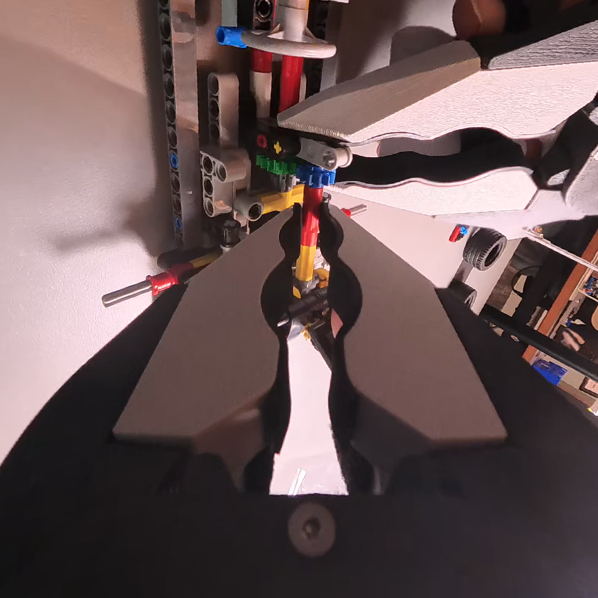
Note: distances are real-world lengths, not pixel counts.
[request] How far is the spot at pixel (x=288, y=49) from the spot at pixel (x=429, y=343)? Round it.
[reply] 9 cm
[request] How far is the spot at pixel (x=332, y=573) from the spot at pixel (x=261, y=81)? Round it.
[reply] 13 cm
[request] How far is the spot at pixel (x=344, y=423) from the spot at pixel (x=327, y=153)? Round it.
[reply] 8 cm
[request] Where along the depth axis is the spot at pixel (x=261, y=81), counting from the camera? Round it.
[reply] 12 cm
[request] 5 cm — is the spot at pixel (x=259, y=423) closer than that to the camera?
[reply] No
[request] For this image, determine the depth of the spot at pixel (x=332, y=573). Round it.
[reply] 5 cm
